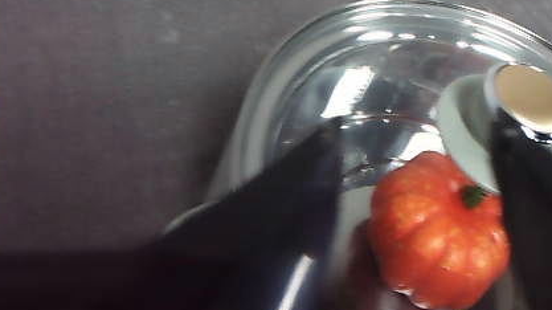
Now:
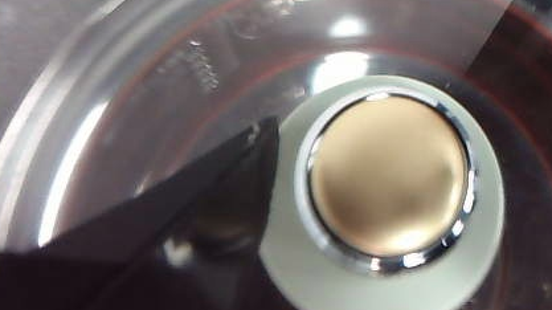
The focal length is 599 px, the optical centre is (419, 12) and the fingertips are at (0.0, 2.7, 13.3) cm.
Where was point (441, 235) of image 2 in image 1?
out of view
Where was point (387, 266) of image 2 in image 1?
[541, 135]
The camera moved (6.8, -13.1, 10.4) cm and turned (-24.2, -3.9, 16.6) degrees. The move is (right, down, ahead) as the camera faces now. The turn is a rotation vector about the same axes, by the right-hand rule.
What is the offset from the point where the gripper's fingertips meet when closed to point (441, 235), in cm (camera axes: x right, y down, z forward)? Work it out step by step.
In image 1: out of view, so can't triangulate
Depth by eye ~ 14.5 cm
Right of the camera = (x - centre x) * depth / focal length = (441 - 419) * 14.5 / 599 = 0.5 cm
Down from the camera = (y - centre y) * depth / focal length = (235 - 12) * 14.5 / 599 = 5.4 cm
From the fingertips = (right, down, depth) - fingertips = (0.5, 5.4, 14.5) - (0.0, 2.7, 13.3) = (0.5, 2.7, 1.2) cm
Would the fingertips close on that exact spot? no
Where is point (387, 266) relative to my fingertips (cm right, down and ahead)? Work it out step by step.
In image 1: (541, 135)
Lens distortion: small
Without the rotation = (541, 135) rotated by (24.2, 3.9, -16.6) degrees = (580, -167)
Parallax in y = -167 - 266 = -433 px
Pixels from centre = -167 - 12 = -179 px
Depth = (focal length * move down - pixels from centre * move ahead) / parallax = (599 * (-13.1) - (-179) * 10.4) / (-433) = (-7846.9 - (-1861.6)) / (-433) = -5985.3 / (-433) = 13.8 cm
Right of the camera = (x - centre x) * depth / focal length = (387 - 419) * 13.8 / 599 = -0.7 cm
Down from the camera = (y - centre y) * depth / focal length = (266 - 12) * 13.8 / 599 = 5.9 cm
From the fingertips = (right, down, depth) - fingertips = (-0.7, 5.9, 13.8) - (0.0, 2.7, 13.3) = (-0.7, 3.2, 0.5) cm
Would the fingertips close on that exact spot? no
